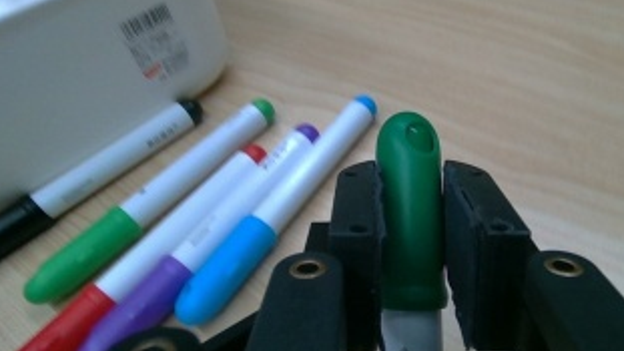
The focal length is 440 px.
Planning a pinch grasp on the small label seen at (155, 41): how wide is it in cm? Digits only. 2.4
